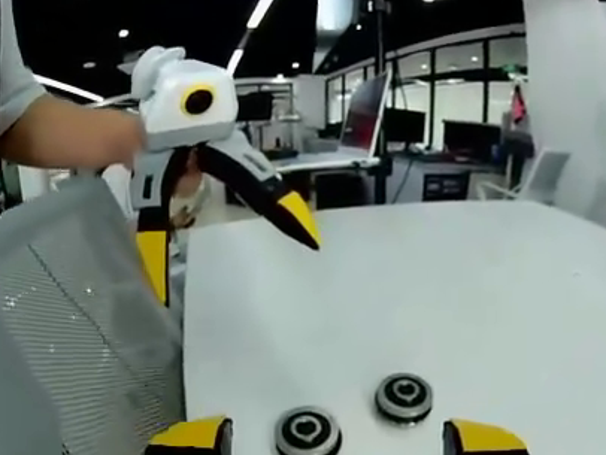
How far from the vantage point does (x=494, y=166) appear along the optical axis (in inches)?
81.47

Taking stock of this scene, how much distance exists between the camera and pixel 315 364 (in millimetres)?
252

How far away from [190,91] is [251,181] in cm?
8.4

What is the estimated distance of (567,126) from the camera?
5.035 feet

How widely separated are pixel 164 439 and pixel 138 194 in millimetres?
191

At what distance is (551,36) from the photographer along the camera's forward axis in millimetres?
1501

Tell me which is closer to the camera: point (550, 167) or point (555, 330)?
point (555, 330)

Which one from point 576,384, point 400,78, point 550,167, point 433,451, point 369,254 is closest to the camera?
point 433,451

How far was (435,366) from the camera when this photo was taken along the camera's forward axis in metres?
0.238

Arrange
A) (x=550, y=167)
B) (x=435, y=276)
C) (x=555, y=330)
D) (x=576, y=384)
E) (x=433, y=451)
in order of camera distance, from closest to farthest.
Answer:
1. (x=433, y=451)
2. (x=576, y=384)
3. (x=555, y=330)
4. (x=435, y=276)
5. (x=550, y=167)

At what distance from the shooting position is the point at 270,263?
450mm

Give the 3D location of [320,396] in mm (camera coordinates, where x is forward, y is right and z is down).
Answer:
(217, 11, 129)

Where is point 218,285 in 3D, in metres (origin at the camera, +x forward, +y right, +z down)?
(0.389, -0.109, 0.072)

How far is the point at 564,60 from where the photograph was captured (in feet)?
4.739

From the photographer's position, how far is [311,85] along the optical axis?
452.9 centimetres

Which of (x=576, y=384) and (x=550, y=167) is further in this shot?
(x=550, y=167)

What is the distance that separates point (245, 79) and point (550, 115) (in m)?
3.941

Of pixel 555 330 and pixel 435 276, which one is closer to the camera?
pixel 555 330

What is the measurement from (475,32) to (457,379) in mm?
3664

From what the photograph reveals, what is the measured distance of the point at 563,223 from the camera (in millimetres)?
669

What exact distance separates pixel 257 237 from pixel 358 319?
0.286 m

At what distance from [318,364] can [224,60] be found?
15.013 ft

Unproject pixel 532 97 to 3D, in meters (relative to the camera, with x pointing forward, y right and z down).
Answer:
(1.846, 1.731, -1.097)
